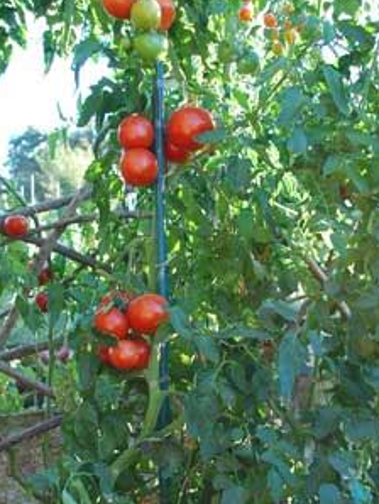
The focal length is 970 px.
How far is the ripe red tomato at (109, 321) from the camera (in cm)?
140.4
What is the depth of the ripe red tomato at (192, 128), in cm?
140.5
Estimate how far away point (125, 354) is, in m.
1.414
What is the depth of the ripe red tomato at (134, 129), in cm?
140.3
